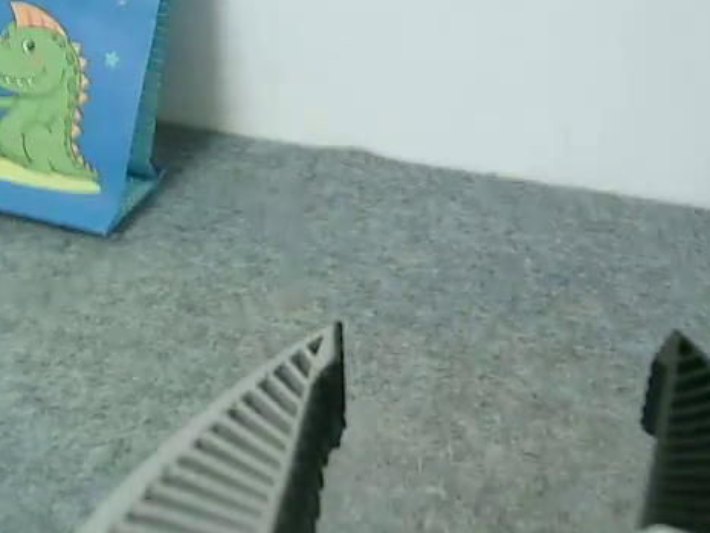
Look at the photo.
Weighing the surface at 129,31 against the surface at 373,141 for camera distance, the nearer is the surface at 129,31.
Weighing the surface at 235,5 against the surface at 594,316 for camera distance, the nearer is the surface at 594,316.
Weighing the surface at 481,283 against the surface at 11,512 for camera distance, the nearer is the surface at 11,512.
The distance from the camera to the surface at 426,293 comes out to forty-three centimetres.
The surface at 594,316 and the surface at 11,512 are thirty-two centimetres apart.
